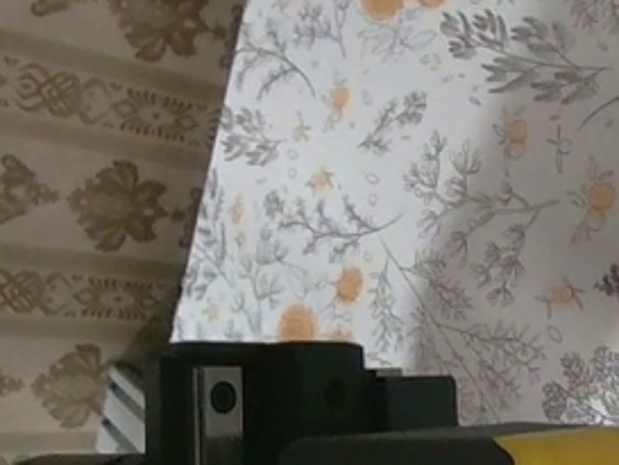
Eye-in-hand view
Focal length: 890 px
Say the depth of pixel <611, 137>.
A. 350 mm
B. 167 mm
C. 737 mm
A
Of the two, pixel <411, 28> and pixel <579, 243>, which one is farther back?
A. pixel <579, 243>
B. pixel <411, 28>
B
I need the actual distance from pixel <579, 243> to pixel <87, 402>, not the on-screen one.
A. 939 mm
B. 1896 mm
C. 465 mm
C
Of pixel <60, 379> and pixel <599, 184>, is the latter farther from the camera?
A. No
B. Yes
A
